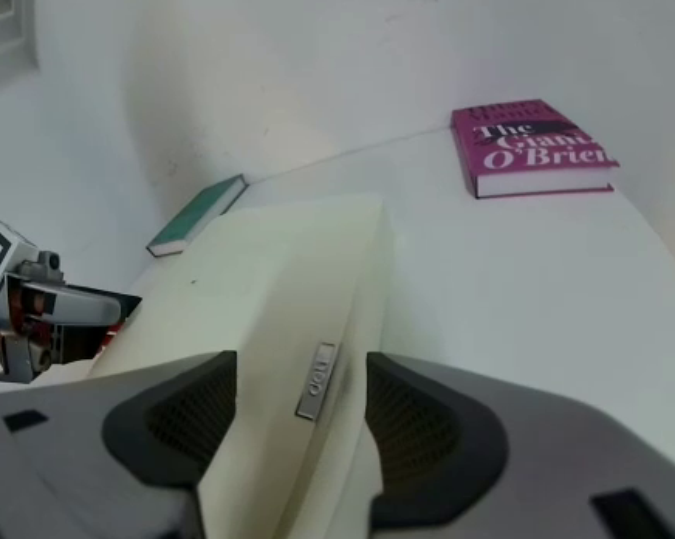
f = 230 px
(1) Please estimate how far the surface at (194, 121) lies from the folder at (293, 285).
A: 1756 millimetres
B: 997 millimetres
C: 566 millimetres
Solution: C
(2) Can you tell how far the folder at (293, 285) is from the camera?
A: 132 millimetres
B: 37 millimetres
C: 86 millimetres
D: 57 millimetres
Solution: A
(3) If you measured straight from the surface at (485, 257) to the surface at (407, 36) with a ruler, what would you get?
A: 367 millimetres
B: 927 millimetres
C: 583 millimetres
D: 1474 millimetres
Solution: A
